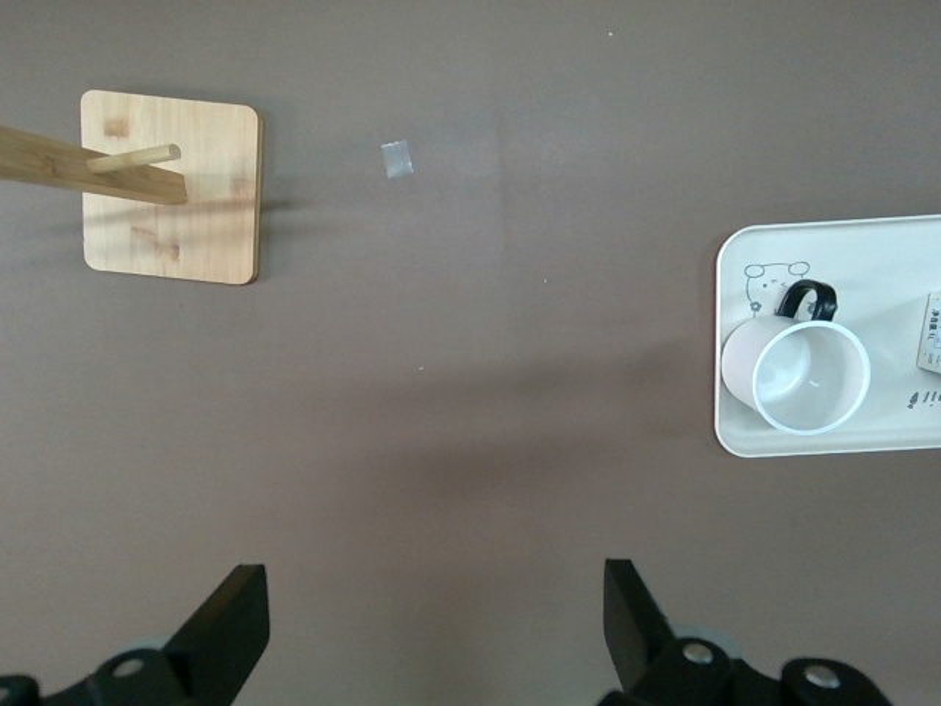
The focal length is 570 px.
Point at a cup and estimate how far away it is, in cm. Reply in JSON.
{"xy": [802, 374], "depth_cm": 54.1}
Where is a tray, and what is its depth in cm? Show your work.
Location: (879, 264)
Endpoints: (827, 222), (827, 452)
Span in pixels = 452 - 222 = 230 px
Actual span ≈ 21.9 cm
Distance = focal length × actual span / span in pixels = 570 × 21.9 / 230 = 54.3 cm
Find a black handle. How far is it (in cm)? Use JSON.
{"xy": [825, 308], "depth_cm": 45.6}
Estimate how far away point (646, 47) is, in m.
0.494
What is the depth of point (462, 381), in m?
0.550
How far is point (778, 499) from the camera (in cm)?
56.3
